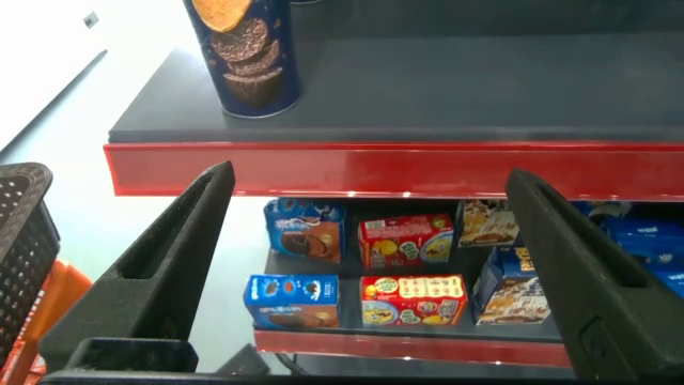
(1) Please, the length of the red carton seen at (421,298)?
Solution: around 14.7 centimetres
